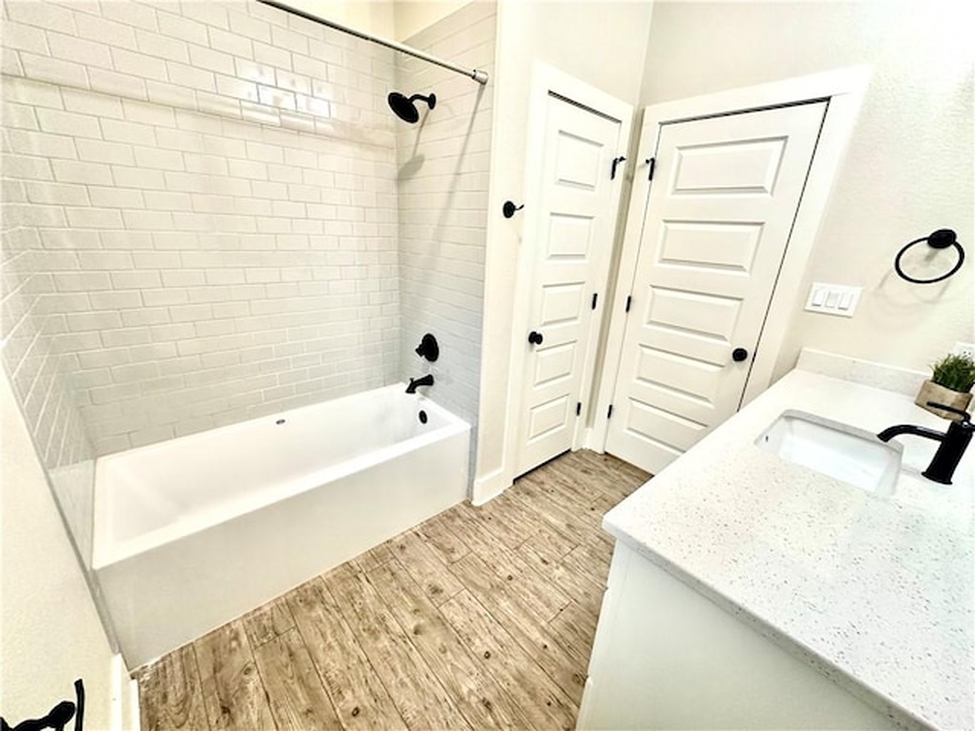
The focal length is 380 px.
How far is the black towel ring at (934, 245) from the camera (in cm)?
136.3
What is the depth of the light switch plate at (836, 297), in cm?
163.2
